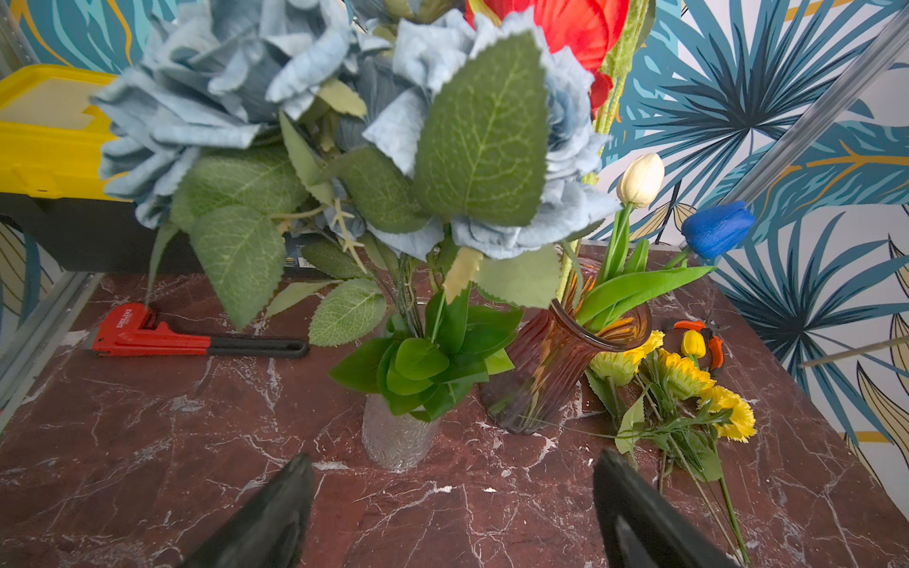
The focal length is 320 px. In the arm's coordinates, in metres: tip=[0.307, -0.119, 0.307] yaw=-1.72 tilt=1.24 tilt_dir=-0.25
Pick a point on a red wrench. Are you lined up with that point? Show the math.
Red wrench: pixel (148, 338)
Where the gripper would land if lowered straight down: (369, 558)
Error right in the picture ≈ -0.280 m
Error up in the picture ≈ 0.178 m
Picture right, in the arm's axes = (cos(yaw), sin(yaw)) = (cos(-1.72), sin(-1.72)) = (-0.149, -0.989)
Picture up, in the arm's axes = (-sin(yaw), cos(yaw)) = (0.989, -0.149)
Move = error right × picture right + error up × picture up = -0.280 × (-0.149, -0.989) + 0.178 × (0.989, -0.149) = (0.218, 0.250) m
New position = tip + move = (0.307, -0.119) + (0.218, 0.250) = (0.525, 0.131) m
Length of the move = √(0.218² + 0.250²) = 0.332 m
Lined up (within 0.02 m)? 0.332 ≥ 0.02, so no
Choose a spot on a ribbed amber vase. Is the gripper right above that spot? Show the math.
Ribbed amber vase: pixel (550, 372)
Where the gripper would land if lowered straight down: (369, 558)
Error right in the picture ≈ 0.146 m
Error up in the picture ≈ 0.129 m
Picture right, in the arm's axes = (cos(yaw), sin(yaw)) = (cos(-1.72), sin(-1.72)) = (-0.149, -0.989)
Picture up, in the arm's axes = (-sin(yaw), cos(yaw)) = (0.989, -0.149)
Move = error right × picture right + error up × picture up = 0.146 × (-0.149, -0.989) + 0.129 × (0.989, -0.149) = (0.106, -0.164) m
New position = tip + move = (0.307, -0.119) + (0.106, -0.164) = (0.413, -0.283) m
Length of the move = √(0.106² + (-0.164)²) = 0.195 m
Lined up (within 0.02 m)? 0.195 ≥ 0.02, so no
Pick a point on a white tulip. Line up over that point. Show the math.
White tulip: pixel (640, 179)
Where the gripper would land if lowered straight down: (369, 558)
Error right in the picture ≈ 0.172 m
Error up in the picture ≈ 0.226 m
Picture right, in the arm's axes = (cos(yaw), sin(yaw)) = (cos(-1.72), sin(-1.72)) = (-0.149, -0.989)
Picture up, in the arm's axes = (-sin(yaw), cos(yaw)) = (0.989, -0.149)
Move = error right × picture right + error up × picture up = 0.172 × (-0.149, -0.989) + 0.226 × (0.989, -0.149) = (0.198, -0.204) m
New position = tip + move = (0.307, -0.119) + (0.198, -0.204) = (0.505, -0.323) m
Length of the move = √(0.198² + (-0.204)²) = 0.284 m
Lined up already (within 0.02 m)? 0.284 ≥ 0.02, so no
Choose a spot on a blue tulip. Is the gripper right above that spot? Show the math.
Blue tulip: pixel (716, 229)
Where the gripper would land if lowered straight down: (369, 558)
Error right in the picture ≈ 0.201 m
Error up in the picture ≈ 0.159 m
Picture right, in the arm's axes = (cos(yaw), sin(yaw)) = (cos(-1.72), sin(-1.72)) = (-0.149, -0.989)
Picture up, in the arm's axes = (-sin(yaw), cos(yaw)) = (0.989, -0.149)
Move = error right × picture right + error up × picture up = 0.201 × (-0.149, -0.989) + 0.159 × (0.989, -0.149) = (0.127, -0.222) m
New position = tip + move = (0.307, -0.119) + (0.127, -0.222) = (0.434, -0.341) m
Length of the move = √(0.127² + (-0.222)²) = 0.256 m
Lined up (within 0.02 m)? 0.256 ≥ 0.02, so no
